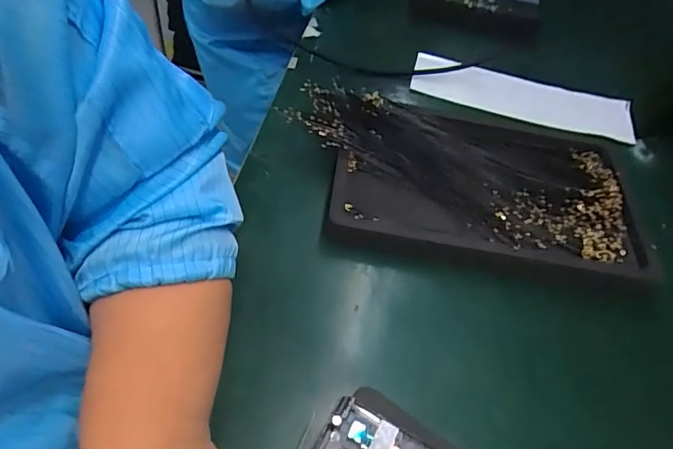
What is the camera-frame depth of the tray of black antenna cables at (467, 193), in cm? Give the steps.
Opposite edges: (276, 109), (659, 277)
Physical span across the view ≈ 34.6 cm
Span in pixels = √((659 - 276)² + (277 - 109)²) = 418 px
Focal length ≈ 500 px
Depth = focal length × physical span / span in pixels = 500 × 34.6 / 418 = 41.4 cm
